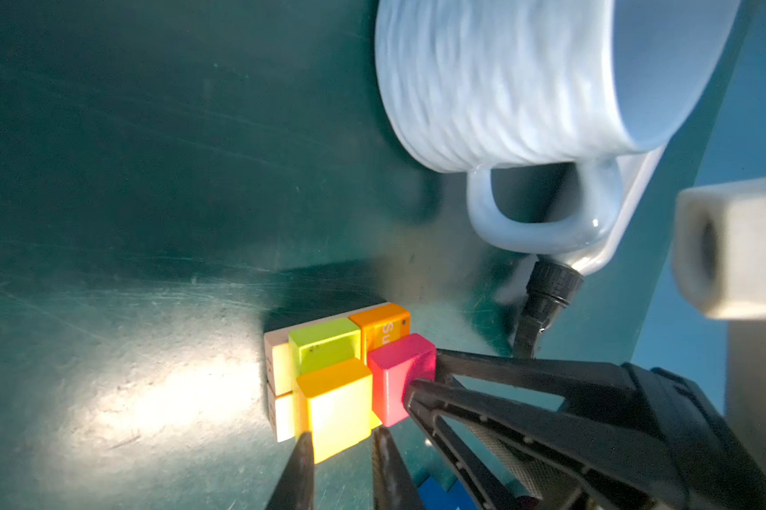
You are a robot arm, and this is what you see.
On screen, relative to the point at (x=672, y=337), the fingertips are lower.
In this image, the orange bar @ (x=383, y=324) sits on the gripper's right.
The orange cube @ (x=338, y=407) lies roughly 2.7 cm from the fingertips.
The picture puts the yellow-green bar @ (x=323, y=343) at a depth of 12.7 cm.
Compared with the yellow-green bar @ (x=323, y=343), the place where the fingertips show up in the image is lower.
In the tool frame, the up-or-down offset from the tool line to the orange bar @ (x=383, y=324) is 0.3 cm up.
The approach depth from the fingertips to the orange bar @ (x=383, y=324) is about 5.5 cm.
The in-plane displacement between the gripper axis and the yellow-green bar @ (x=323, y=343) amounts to 0.7 cm left and 0.6 cm up.
